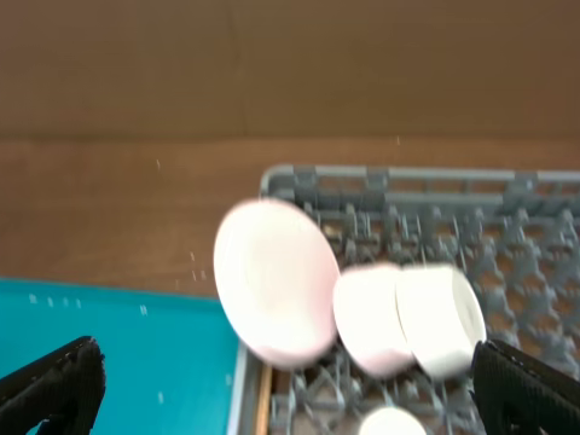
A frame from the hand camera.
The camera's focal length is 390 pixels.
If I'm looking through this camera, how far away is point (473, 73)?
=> Approximately 60.2 cm.
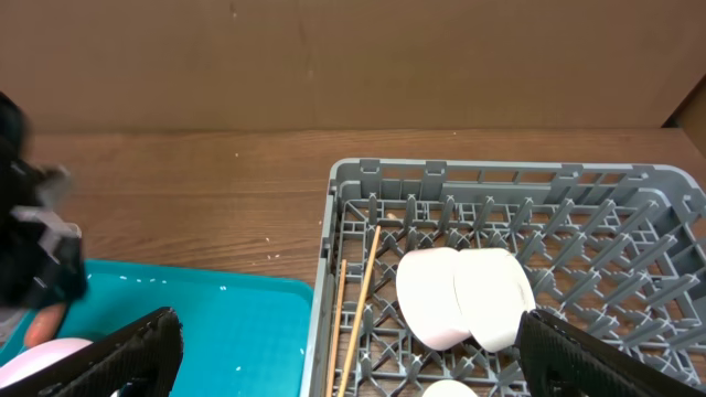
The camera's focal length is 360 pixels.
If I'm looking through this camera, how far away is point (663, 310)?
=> Approximately 45.6 cm.
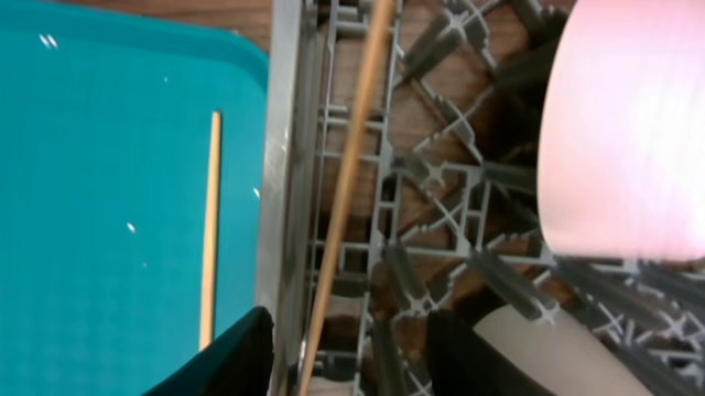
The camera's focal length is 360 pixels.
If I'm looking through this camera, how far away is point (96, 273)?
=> Approximately 22.9 cm.
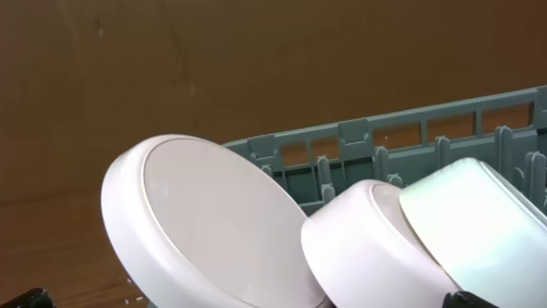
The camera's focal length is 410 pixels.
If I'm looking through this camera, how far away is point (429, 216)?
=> Approximately 23.3 cm.
